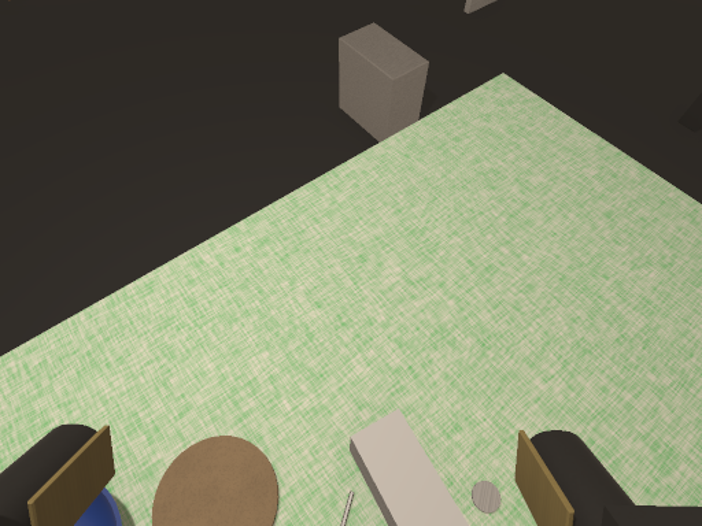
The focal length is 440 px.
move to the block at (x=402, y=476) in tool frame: Right 3.7 cm, down 12.6 cm and forward 15.7 cm.
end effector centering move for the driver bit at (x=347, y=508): Right 0.2 cm and down 17.4 cm.
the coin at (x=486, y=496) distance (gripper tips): 27.7 cm.
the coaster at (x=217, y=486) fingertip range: 26.6 cm.
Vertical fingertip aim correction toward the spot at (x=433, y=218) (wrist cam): Up.
